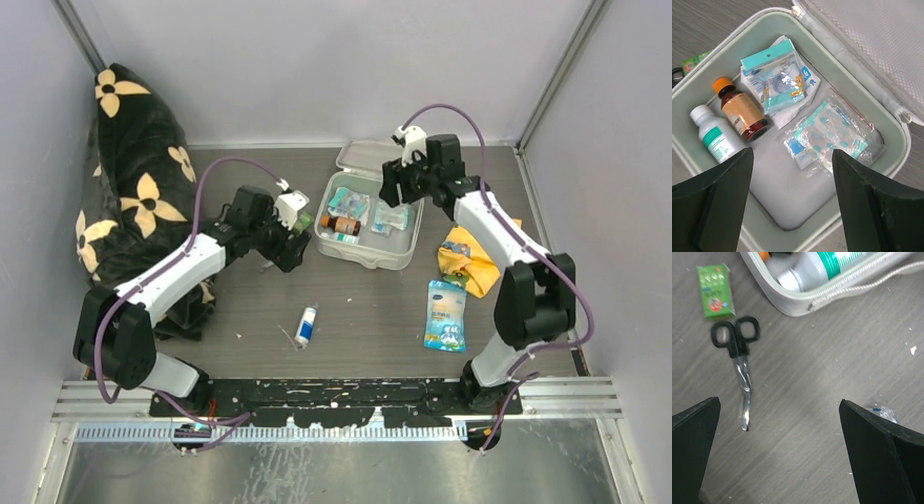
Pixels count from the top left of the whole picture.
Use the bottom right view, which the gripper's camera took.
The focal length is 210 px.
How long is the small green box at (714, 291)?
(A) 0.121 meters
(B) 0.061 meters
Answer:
B
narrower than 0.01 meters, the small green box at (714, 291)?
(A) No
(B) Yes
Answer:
A
